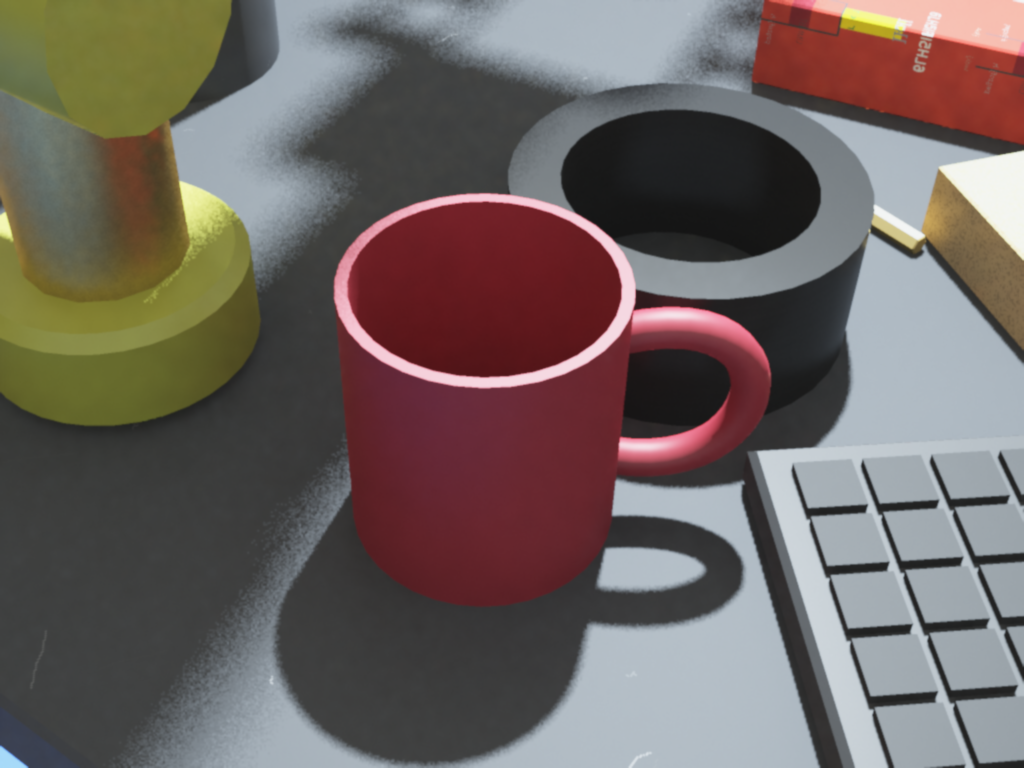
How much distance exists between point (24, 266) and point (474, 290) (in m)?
0.126

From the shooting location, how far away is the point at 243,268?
40.4 cm

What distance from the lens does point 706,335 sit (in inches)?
13.22

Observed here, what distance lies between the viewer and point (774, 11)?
0.518 m

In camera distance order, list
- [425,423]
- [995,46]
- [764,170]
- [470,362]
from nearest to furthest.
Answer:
[425,423]
[470,362]
[764,170]
[995,46]

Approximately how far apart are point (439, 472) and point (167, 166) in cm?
12.2

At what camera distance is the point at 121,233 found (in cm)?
37.5

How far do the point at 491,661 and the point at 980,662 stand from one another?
0.380 feet

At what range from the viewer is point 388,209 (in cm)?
47.8

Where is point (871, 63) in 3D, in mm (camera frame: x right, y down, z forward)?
(132, -117, 516)

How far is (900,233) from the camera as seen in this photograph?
1.528ft

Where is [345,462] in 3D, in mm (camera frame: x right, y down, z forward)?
(-47, 22, 393)

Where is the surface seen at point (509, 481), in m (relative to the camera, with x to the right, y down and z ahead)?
(-0.001, 0.023, 0.326)

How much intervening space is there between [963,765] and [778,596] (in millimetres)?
66

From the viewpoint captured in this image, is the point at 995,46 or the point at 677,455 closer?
the point at 677,455

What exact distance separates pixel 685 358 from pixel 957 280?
122mm

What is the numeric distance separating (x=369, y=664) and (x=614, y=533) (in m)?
0.076

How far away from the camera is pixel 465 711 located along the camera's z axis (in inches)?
13.21

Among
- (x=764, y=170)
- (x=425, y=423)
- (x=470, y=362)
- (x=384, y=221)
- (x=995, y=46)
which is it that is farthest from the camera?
(x=995, y=46)

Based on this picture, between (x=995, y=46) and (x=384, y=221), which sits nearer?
(x=384, y=221)

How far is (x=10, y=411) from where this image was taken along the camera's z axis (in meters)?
0.405

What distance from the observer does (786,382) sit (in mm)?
405
